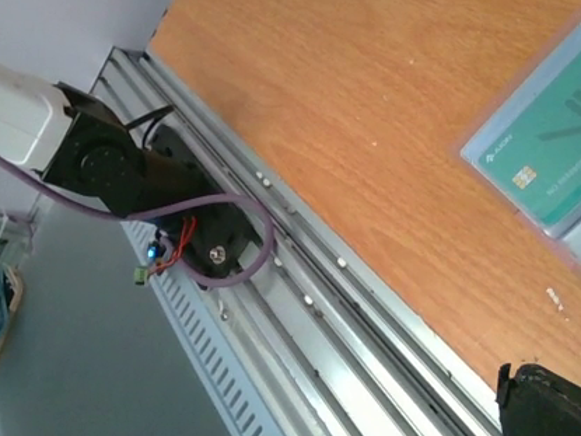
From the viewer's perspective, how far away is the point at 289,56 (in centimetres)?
47.0

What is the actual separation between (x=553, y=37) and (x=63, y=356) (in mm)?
571

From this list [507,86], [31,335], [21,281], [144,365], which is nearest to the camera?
[507,86]

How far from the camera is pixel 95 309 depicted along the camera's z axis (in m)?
0.589

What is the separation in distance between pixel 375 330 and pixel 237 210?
0.158 metres

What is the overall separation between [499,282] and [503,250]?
0.70 inches

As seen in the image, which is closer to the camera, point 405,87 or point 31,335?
point 405,87

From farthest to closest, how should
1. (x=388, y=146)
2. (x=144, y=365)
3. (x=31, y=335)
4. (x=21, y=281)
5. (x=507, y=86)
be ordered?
(x=21, y=281), (x=31, y=335), (x=144, y=365), (x=388, y=146), (x=507, y=86)

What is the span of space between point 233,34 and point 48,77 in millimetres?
309

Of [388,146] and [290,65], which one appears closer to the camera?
[388,146]

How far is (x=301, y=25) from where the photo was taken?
467 mm

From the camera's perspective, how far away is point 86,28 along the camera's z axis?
2.236ft

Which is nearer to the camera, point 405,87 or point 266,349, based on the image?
point 405,87

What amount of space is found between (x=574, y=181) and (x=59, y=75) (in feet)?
2.084

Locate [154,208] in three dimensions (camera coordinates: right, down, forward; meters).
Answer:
(-0.117, -0.008, 0.465)

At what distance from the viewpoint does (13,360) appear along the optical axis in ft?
2.331

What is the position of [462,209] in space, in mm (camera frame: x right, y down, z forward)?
(100, -5, 332)

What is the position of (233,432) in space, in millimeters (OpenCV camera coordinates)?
(-43, 159, 411)

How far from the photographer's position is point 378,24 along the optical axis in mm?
408

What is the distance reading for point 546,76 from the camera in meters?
0.301

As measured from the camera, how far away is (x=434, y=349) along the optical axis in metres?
0.327

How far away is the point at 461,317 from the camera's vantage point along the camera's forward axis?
0.320m

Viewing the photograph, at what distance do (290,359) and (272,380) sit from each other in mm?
21
